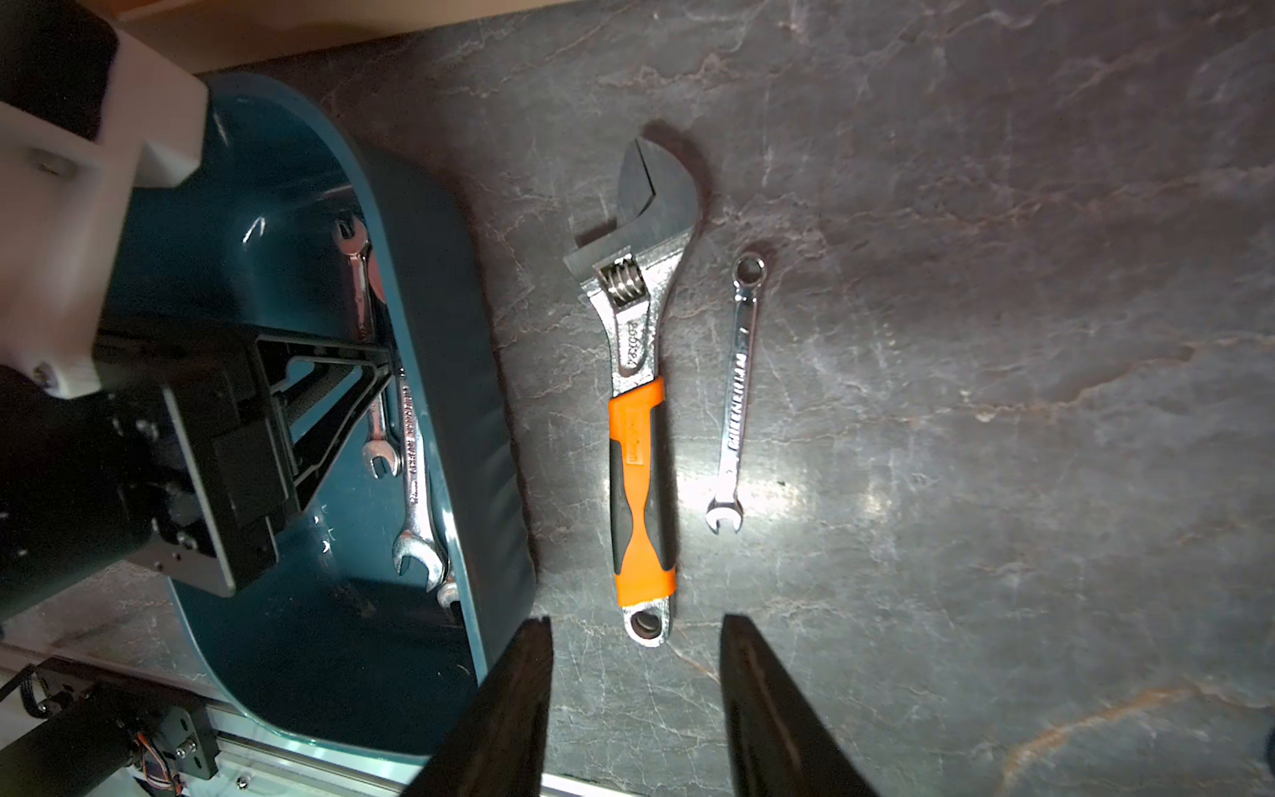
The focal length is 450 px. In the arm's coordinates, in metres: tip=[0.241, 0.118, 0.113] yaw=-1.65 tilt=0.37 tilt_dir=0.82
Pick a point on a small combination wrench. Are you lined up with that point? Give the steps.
Small combination wrench: pixel (724, 513)
Spot straight below the gripper: (704, 459)
Error right in the image ≈ 0.010 m
Error up in the image ≈ -0.021 m
Image right, in the arm's axes = (cos(yaw), sin(yaw)) = (cos(-1.65), sin(-1.65)) = (-0.079, -0.997)
Image up, in the arm's axes = (-sin(yaw), cos(yaw)) = (0.997, -0.079)
Move = error right × image right + error up × image up = 0.010 × (-0.079, -0.997) + (-0.021) × (0.997, -0.079) = (-0.022, -0.008) m
Goal = tip + move = (0.241, 0.118) + (-0.022, -0.008) = (0.219, 0.110) m
Length of the move = √((-0.022)² + (-0.008)²) = 0.023 m
Lined up (within 0.02 m)? 0.023 ≥ 0.02, so no
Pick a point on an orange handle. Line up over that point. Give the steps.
Orange handle: pixel (644, 552)
Spot straight below the gripper: (704, 459)
Error right in the image ≈ -0.023 m
Error up in the image ≈ -0.038 m
Image right, in the arm's axes = (cos(yaw), sin(yaw)) = (cos(-1.65), sin(-1.65)) = (-0.079, -0.997)
Image up, in the arm's axes = (-sin(yaw), cos(yaw)) = (0.997, -0.079)
Move = error right × image right + error up × image up = -0.023 × (-0.079, -0.997) + (-0.038) × (0.997, -0.079) = (-0.036, 0.026) m
Goal = tip + move = (0.241, 0.118) + (-0.036, 0.026) = (0.205, 0.144) m
Length of the move = √((-0.036)² + 0.026²) = 0.044 m
Lined up before the move (within 0.02 m)? 0.044 ≥ 0.02, so no
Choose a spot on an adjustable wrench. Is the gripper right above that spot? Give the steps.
Adjustable wrench: pixel (626, 267)
Spot straight below the gripper: (704, 459)
Error right in the image ≈ -0.031 m
Error up in the image ≈ 0.075 m
Image right, in the arm's axes = (cos(yaw), sin(yaw)) = (cos(-1.65), sin(-1.65)) = (-0.079, -0.997)
Image up, in the arm's axes = (-sin(yaw), cos(yaw)) = (0.997, -0.079)
Move = error right × image right + error up × image up = -0.031 × (-0.079, -0.997) + 0.075 × (0.997, -0.079) = (0.077, 0.025) m
Goal = tip + move = (0.241, 0.118) + (0.077, 0.025) = (0.318, 0.143) m
Length of the move = √(0.077² + 0.025²) = 0.081 m
Lined up (within 0.02 m)? 0.081 ≥ 0.02, so no
